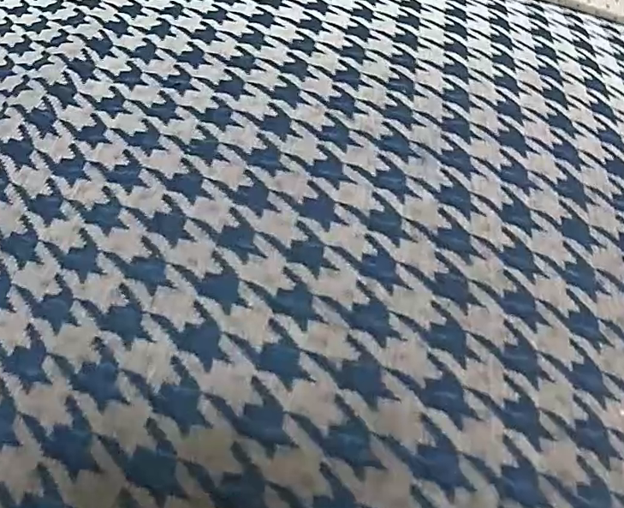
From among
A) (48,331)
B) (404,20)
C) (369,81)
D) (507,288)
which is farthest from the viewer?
(404,20)

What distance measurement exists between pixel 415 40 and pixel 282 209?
149 millimetres

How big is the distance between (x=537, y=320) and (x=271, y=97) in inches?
5.96

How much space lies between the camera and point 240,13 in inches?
13.30

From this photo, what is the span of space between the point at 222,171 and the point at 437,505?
0.150 meters

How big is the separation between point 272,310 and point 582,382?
0.105 m

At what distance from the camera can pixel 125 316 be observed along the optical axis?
196 millimetres

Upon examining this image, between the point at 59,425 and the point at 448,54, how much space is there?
0.259 metres

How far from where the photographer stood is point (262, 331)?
197 millimetres

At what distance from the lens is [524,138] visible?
0.276m

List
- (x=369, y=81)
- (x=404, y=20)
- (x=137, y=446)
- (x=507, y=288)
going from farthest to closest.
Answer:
(x=404, y=20)
(x=369, y=81)
(x=507, y=288)
(x=137, y=446)

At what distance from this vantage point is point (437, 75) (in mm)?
303

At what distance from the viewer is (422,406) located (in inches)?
7.14

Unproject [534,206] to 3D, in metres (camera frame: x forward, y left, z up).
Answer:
(0.248, -0.090, 0.022)

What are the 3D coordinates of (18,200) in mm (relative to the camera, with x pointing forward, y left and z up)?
(229, 112, 24)

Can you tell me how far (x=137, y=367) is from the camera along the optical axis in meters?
0.183

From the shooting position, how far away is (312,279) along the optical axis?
214mm

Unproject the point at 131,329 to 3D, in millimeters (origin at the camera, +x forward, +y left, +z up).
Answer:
(193, 56, -23)

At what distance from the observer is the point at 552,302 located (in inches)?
8.49

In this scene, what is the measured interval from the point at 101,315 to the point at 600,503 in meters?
0.165

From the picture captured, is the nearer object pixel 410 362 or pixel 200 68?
pixel 410 362

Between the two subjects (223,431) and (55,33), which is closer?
(223,431)

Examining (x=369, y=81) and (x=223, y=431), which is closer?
(x=223, y=431)
